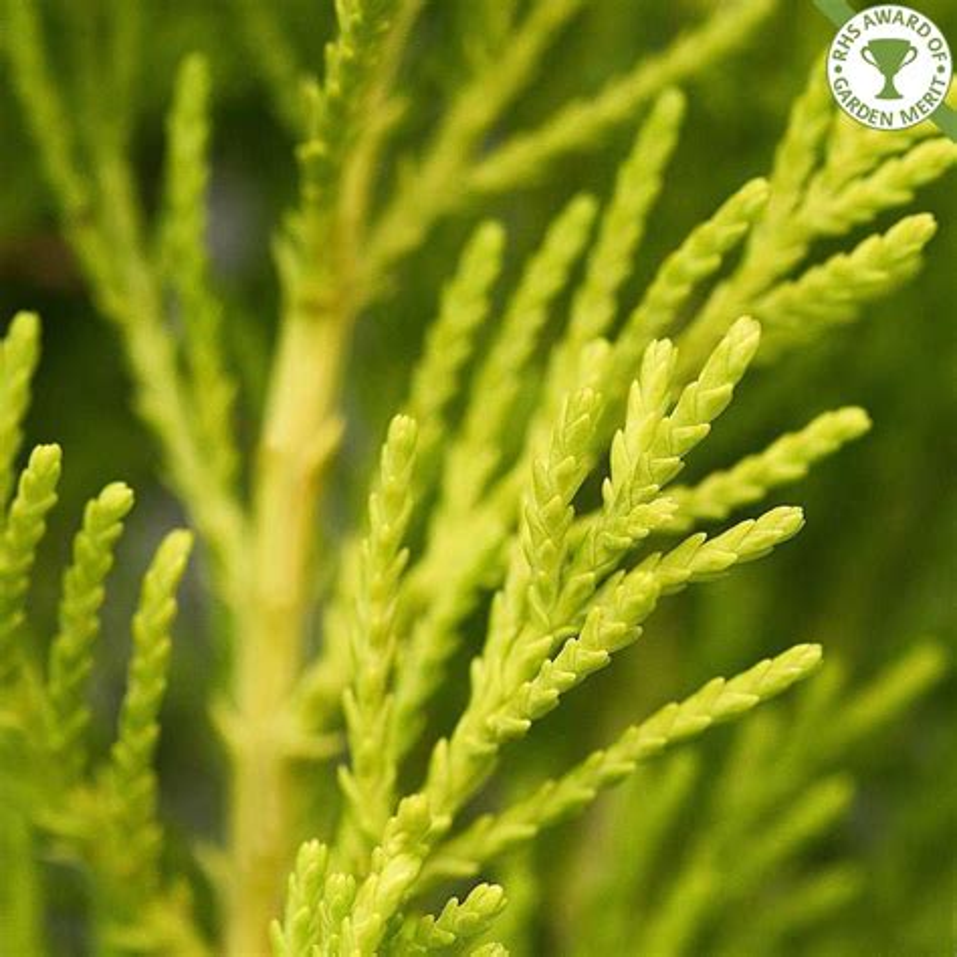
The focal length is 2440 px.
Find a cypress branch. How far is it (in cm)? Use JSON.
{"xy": [81, 624], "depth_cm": 9.9}
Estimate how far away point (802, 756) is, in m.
0.130
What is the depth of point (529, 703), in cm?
9.1
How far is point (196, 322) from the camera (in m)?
0.115
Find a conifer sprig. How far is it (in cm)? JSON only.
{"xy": [376, 639], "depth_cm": 9.5}
